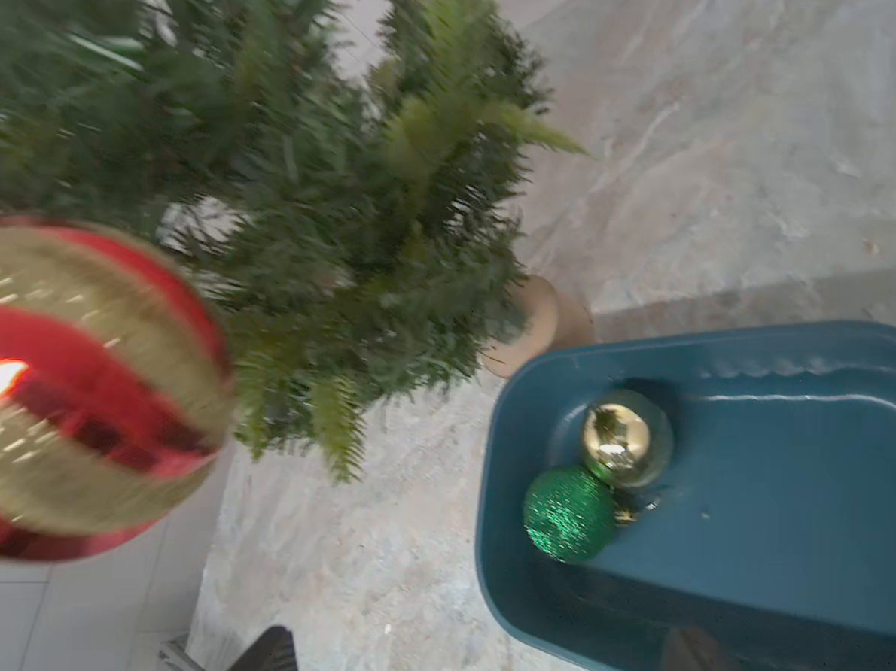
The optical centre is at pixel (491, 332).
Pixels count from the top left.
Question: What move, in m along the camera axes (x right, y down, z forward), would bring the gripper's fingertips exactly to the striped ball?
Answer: (-0.094, -0.048, 0.007)

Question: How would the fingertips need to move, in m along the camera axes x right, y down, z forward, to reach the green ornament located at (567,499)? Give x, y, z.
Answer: (0.053, 0.032, 0.214)

